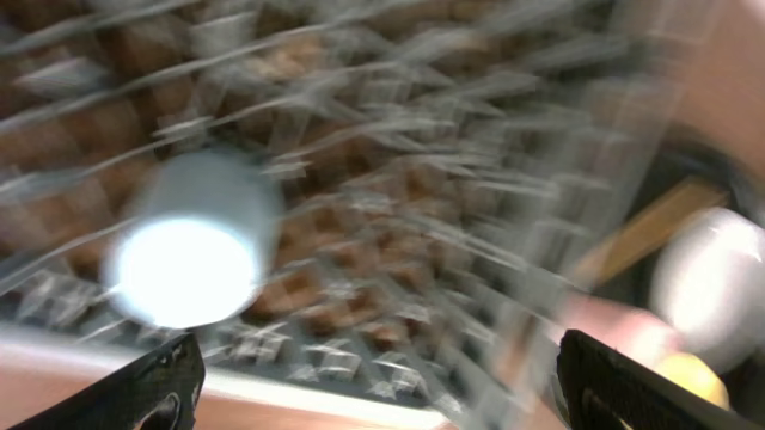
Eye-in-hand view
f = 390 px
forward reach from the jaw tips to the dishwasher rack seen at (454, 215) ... 231 mm
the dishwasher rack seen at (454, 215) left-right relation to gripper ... right
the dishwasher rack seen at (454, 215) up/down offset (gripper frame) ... 76 mm down
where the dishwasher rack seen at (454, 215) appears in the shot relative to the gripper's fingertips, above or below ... above
